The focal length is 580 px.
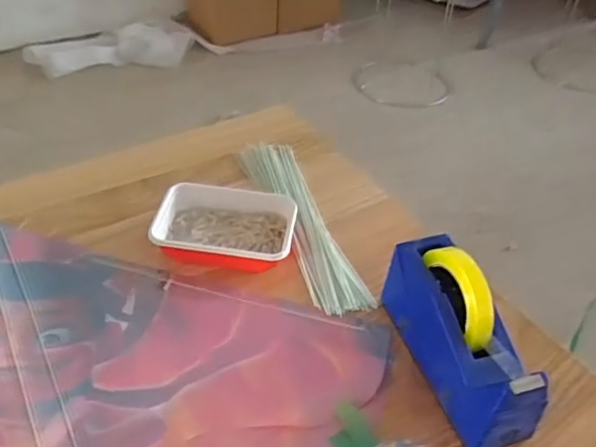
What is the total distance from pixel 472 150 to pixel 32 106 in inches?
59.66

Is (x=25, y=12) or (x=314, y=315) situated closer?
(x=314, y=315)

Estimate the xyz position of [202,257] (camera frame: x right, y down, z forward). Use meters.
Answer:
(-0.116, 0.041, 0.698)

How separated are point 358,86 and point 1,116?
4.115 feet

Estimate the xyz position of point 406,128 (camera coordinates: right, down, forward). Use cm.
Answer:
(41.5, -36.2, 220.8)

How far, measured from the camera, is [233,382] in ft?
1.91

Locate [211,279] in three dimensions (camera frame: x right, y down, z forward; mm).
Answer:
(-102, 66, 680)

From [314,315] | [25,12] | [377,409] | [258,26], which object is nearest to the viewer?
[377,409]

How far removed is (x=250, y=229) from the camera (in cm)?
73.5

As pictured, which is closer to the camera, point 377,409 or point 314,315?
point 377,409

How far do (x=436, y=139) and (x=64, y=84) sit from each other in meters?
1.32

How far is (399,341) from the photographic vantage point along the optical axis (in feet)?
2.09

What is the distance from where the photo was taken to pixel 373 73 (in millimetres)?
2246

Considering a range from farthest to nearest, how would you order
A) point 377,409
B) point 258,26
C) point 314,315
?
point 258,26, point 314,315, point 377,409

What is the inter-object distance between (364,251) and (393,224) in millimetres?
63

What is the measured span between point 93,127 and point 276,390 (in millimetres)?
1668

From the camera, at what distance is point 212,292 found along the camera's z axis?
2.191ft

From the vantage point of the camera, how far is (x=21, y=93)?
1.89m

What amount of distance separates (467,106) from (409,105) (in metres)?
0.21

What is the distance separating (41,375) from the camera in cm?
56.5

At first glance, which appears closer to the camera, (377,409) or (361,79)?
(377,409)

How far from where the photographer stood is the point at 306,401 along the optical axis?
1.862 feet

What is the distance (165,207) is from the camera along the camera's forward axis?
718mm
